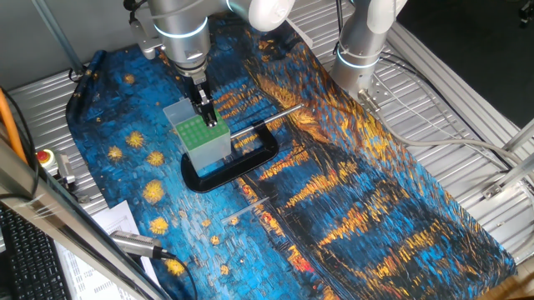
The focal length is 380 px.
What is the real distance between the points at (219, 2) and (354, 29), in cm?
46.0
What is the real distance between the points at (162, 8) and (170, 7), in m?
0.02
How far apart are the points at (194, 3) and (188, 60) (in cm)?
12.9
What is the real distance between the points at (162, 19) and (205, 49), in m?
0.12
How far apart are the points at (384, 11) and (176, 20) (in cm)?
51.8
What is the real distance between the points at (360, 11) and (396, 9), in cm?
8.7
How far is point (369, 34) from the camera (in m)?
1.00
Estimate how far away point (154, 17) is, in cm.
68.8
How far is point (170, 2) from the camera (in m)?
0.64
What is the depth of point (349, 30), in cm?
103.5
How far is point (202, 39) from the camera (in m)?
0.74
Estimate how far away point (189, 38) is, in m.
0.72
